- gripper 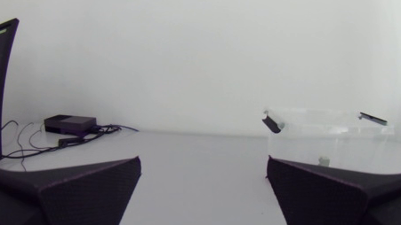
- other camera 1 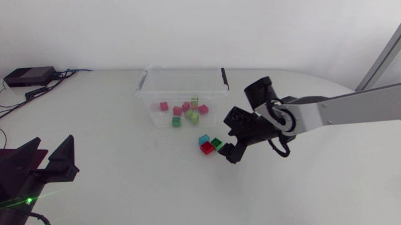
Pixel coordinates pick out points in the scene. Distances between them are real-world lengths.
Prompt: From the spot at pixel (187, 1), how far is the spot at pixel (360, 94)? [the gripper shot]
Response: 87.5 cm

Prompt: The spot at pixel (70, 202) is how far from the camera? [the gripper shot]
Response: 5.2 cm

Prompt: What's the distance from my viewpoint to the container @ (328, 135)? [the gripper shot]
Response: 28.4 cm

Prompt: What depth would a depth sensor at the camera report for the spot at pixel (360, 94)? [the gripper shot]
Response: 71.9 cm

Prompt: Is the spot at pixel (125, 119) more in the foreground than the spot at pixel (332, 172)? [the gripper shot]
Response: no

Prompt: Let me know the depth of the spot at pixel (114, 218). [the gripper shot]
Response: 7.5 cm

